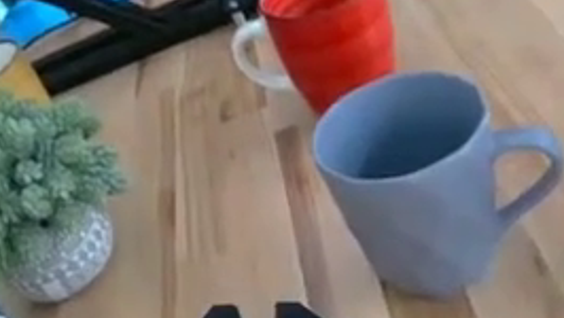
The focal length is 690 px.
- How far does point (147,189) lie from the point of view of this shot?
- 56.5 cm.
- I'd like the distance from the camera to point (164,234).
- 51.4 cm.
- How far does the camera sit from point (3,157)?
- 43.0 cm.
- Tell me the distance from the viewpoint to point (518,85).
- 51.0 cm.
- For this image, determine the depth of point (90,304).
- 48.0 cm.
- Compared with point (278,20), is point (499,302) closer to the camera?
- Yes.
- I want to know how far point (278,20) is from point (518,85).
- 17.4 cm.
